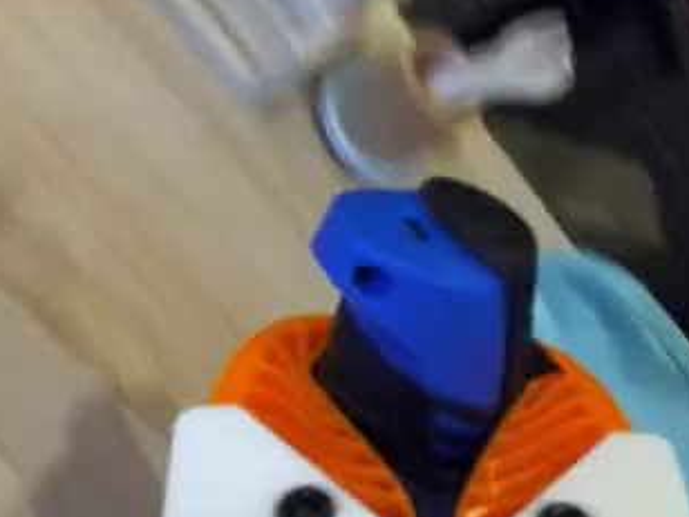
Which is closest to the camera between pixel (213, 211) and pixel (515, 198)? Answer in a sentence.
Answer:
Pixel (213, 211) is the nearer one.
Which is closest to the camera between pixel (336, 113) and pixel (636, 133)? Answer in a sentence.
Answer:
Pixel (336, 113) is the nearer one.
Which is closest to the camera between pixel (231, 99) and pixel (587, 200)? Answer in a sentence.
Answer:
Pixel (231, 99) is the nearer one.
